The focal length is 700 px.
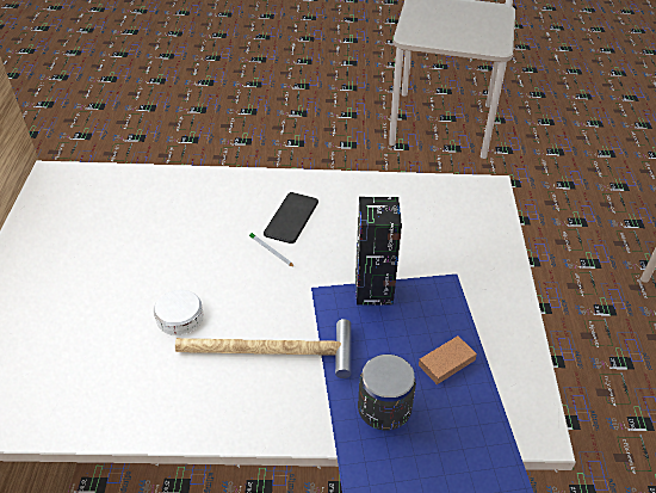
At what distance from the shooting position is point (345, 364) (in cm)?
117.5

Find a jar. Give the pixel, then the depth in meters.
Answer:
(387,392), 1.052 meters

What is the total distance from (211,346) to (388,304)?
0.335 metres

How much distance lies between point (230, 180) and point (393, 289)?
49.7 centimetres

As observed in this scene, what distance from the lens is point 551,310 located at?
224.5 centimetres

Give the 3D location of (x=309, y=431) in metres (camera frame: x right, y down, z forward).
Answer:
(-0.030, 0.299, 1.114)

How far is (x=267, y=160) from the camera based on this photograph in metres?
2.802

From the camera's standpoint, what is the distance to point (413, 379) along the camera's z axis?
1069mm

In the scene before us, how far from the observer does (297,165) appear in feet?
9.128

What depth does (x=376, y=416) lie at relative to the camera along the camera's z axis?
1083mm

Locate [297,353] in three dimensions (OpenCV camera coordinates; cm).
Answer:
(-5.3, 18.7, 121.1)

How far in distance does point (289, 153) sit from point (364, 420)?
72.96 inches

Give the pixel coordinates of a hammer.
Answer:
(280, 346)

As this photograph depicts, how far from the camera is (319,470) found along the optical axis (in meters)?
1.842

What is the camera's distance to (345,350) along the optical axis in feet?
3.924

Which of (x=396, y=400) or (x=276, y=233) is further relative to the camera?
(x=276, y=233)

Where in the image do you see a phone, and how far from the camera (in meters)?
[291, 217], 1.467 meters

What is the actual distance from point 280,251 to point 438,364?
0.412 meters
